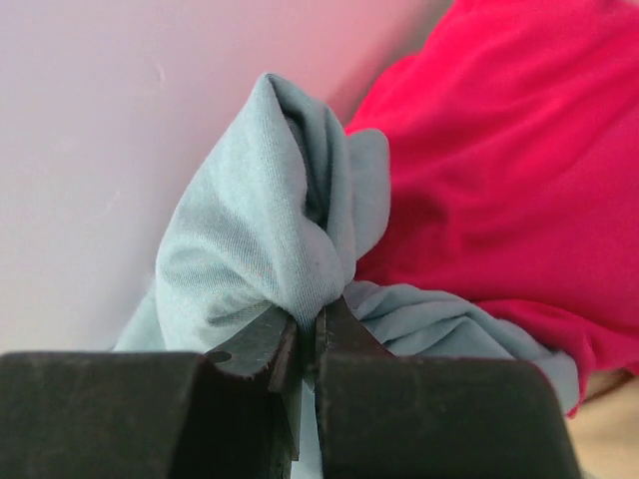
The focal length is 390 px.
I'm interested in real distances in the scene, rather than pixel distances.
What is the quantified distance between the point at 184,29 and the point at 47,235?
0.116 metres

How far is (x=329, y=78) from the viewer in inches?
9.44

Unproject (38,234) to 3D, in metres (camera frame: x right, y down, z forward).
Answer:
(-0.136, -0.002, 0.183)

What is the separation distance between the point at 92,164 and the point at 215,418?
0.573 ft

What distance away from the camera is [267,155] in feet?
0.375

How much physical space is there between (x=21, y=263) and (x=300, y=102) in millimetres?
162

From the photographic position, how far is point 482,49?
0.194 meters

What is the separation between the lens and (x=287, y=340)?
0.285 feet

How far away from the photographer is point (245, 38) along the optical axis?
7.27 inches

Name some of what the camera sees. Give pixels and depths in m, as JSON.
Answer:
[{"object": "beige t-shirt", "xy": [611, 440], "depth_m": 0.167}]

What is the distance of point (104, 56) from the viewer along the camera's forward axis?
151 millimetres

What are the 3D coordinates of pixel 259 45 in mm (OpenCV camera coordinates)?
(-34, -94, 192)

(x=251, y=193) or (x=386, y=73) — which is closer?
(x=251, y=193)

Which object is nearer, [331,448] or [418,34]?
[331,448]

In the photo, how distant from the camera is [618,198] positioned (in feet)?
0.530

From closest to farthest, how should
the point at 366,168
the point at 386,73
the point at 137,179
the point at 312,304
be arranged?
the point at 312,304 < the point at 366,168 < the point at 137,179 < the point at 386,73

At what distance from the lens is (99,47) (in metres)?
0.148

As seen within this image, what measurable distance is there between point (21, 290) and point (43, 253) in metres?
0.025
